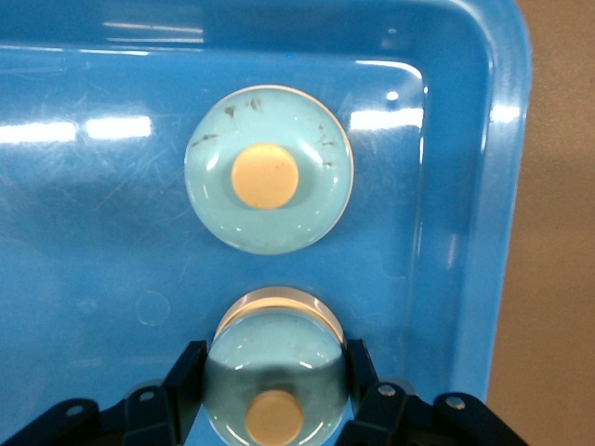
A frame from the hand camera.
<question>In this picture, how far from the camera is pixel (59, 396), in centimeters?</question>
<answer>16.6 centimeters</answer>
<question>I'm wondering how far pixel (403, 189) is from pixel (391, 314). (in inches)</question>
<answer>2.2 inches</answer>
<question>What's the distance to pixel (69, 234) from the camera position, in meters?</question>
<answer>0.153 meters</answer>
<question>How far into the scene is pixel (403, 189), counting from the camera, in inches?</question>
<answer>5.9 inches</answer>
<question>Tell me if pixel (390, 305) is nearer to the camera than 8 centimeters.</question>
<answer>No</answer>
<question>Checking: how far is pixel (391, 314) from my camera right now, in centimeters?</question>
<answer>15.9 centimeters</answer>
